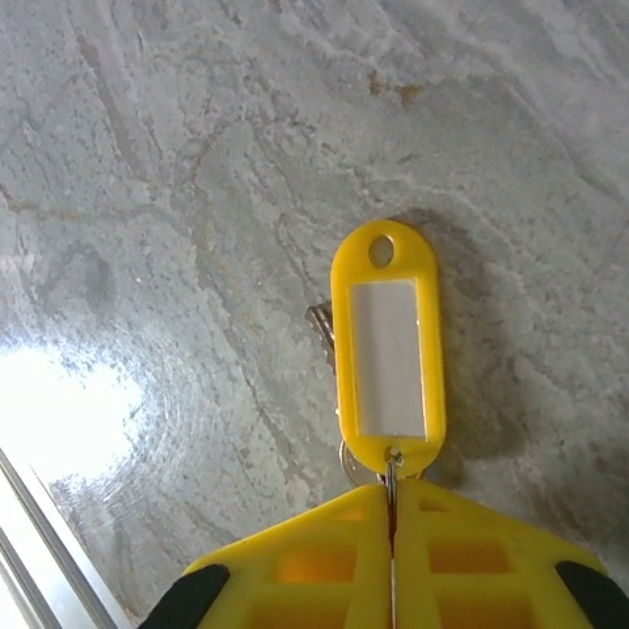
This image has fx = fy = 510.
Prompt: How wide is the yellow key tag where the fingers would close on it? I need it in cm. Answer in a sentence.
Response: That'd be about 2.1cm.

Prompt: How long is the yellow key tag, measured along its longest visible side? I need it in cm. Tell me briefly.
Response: Estimated 4.4cm.

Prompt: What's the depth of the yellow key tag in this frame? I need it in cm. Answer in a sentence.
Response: The camera is 9.7cm from the yellow key tag.

